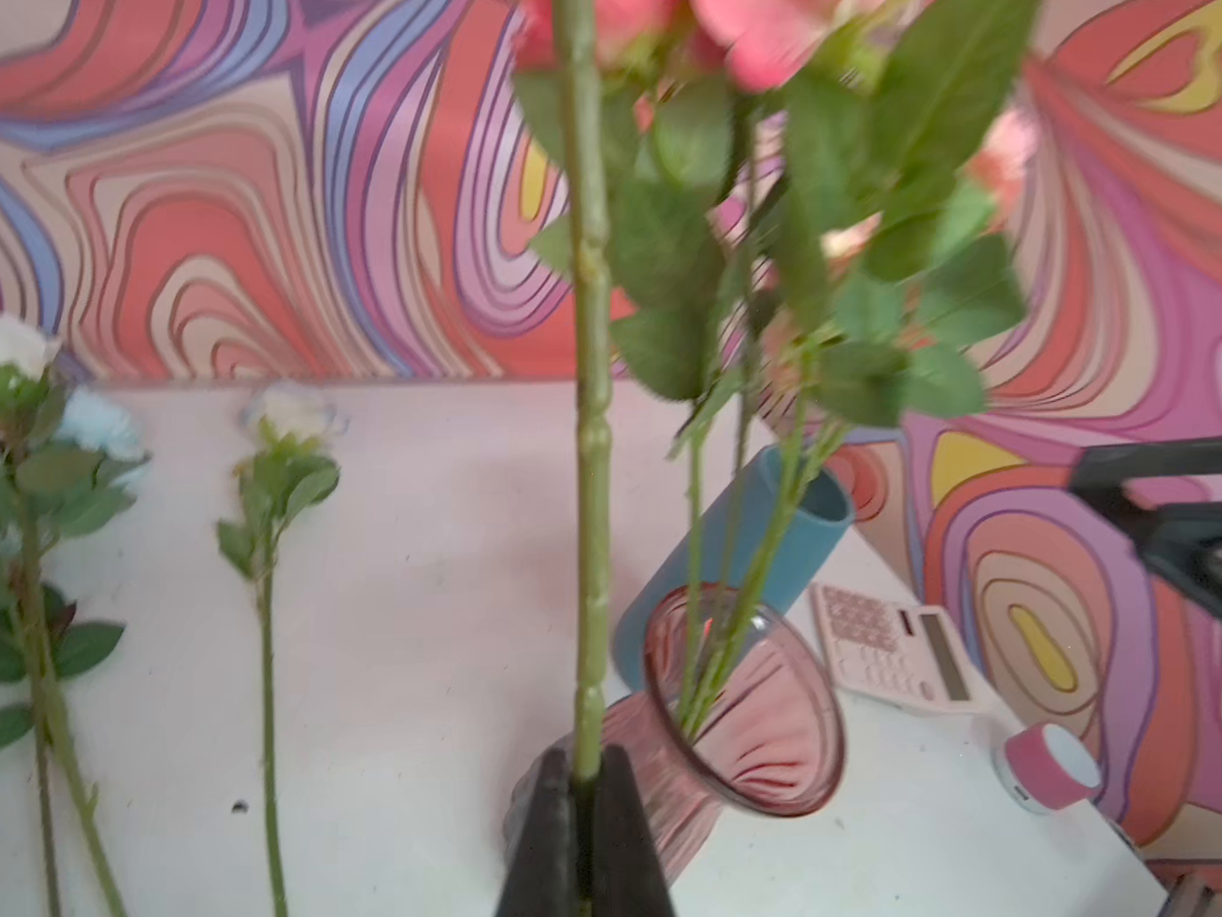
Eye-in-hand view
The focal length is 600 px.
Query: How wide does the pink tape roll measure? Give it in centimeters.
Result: 8.0 cm
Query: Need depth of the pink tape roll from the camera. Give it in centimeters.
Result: 53.8 cm
